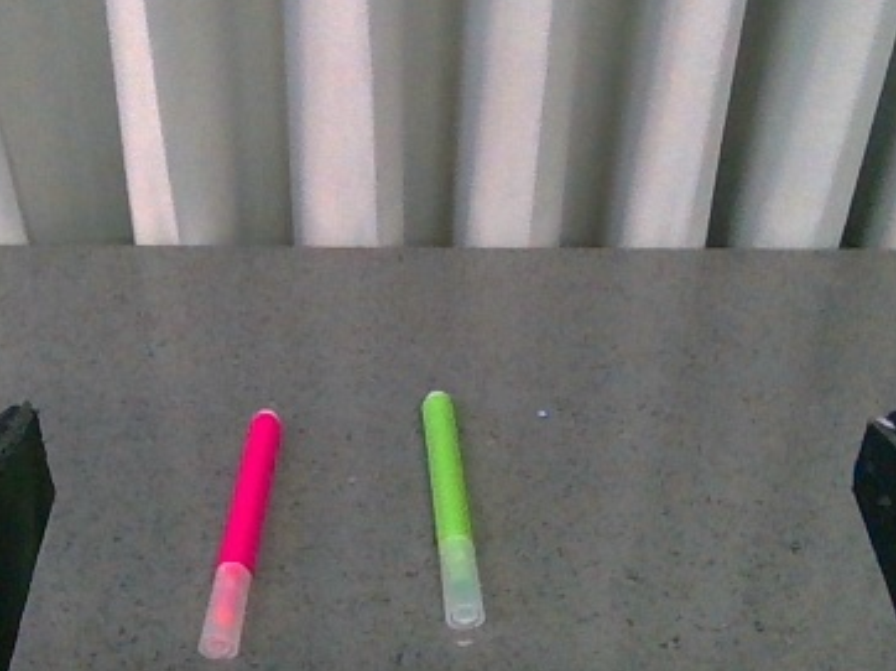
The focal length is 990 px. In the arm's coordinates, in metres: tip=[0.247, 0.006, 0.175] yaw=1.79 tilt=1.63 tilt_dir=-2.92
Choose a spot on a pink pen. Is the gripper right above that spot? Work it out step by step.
Pink pen: at (251, 491)
Going straight down, the gripper lands: below the picture
Offset right in the picture ≈ -0.064 m
Offset up in the picture ≈ 0.268 m
Picture right, in the arm's axes = (cos(yaw), sin(yaw)) = (cos(1.79), sin(1.79)) = (-0.217, 0.976)
Picture up, in the arm's axes = (-sin(yaw), cos(yaw)) = (-0.976, -0.217)
Move = offset right × picture right + offset up × picture up = -0.064 × (-0.217, 0.976) + 0.268 × (-0.976, -0.217) = (-0.248, -0.121) m
New position = tip + move = (0.247, 0.006) + (-0.248, -0.121) = (-0.001, -0.115) m
Length of the move = √((-0.248)² + (-0.121)²) = 0.276 m
Lined up (within 0.02 m)? 0.276 ≥ 0.02, so no
